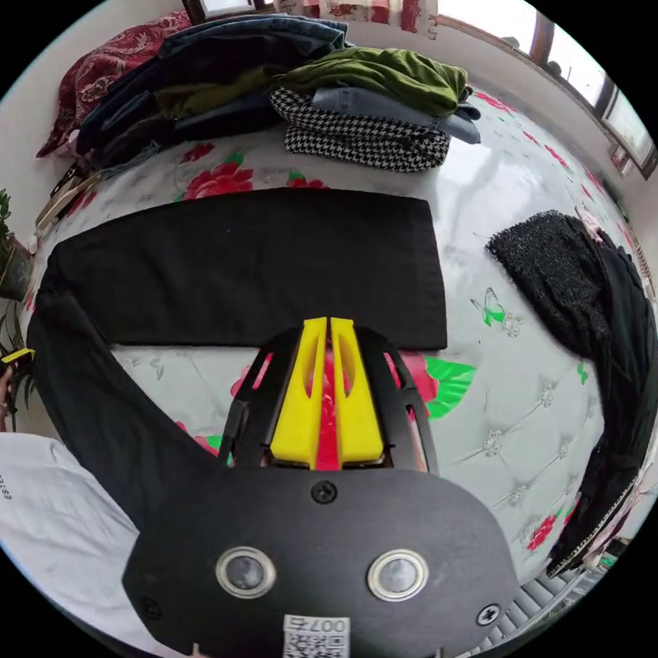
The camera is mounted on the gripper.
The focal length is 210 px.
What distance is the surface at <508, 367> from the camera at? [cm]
The depth is 20.4 centimetres.

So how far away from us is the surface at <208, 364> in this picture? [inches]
Its depth is about 8.3 inches.

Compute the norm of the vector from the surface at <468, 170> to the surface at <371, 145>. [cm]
Around 19.7 centimetres, point to point.

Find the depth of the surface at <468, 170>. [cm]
28.4 centimetres, roughly.

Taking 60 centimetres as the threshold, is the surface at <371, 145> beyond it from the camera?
no

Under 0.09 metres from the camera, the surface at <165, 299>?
no

